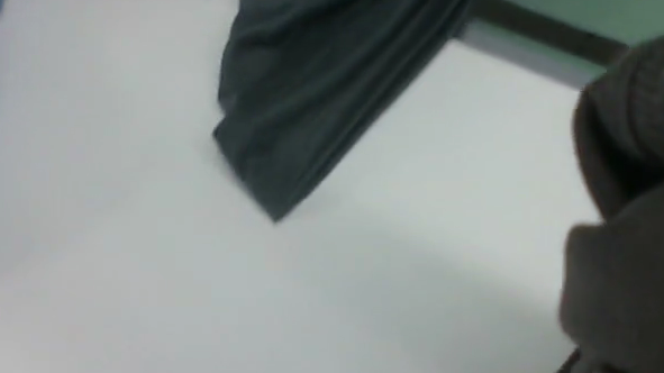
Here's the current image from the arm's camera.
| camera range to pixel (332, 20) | 39.1 centimeters |
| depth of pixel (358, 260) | 35.7 centimeters |
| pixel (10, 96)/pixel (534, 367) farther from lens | Pixel (10, 96) |
